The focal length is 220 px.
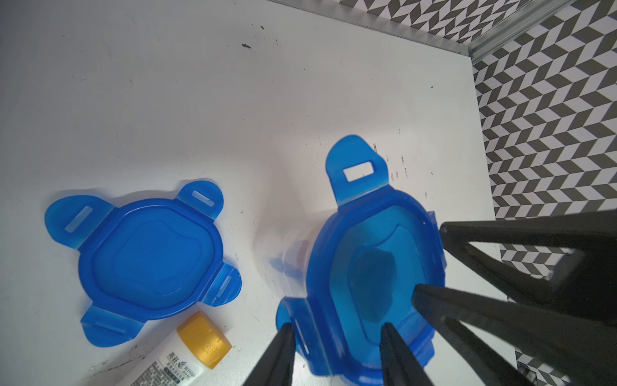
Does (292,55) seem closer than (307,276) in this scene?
No

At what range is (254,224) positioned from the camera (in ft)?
0.717

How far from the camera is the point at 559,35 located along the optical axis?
1.279 feet

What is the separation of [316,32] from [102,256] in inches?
12.26

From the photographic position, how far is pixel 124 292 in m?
0.161

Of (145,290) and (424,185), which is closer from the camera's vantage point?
(145,290)

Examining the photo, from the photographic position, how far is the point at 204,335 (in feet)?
0.562

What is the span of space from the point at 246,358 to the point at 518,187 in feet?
1.983

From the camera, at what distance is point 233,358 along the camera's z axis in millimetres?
200

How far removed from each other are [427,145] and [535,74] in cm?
28.0

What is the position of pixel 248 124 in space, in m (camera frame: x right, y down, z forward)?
(-0.081, -0.080, 0.224)

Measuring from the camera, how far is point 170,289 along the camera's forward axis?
0.175 m

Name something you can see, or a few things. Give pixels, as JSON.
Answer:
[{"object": "tub lid", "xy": [373, 267]}]

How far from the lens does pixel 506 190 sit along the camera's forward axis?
50.7cm

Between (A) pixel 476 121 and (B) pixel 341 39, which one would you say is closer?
(B) pixel 341 39

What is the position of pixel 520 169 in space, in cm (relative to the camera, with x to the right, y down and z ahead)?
(42.4, -7.9, 47.5)

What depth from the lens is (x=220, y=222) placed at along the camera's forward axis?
0.202 m

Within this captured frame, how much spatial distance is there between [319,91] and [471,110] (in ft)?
1.178
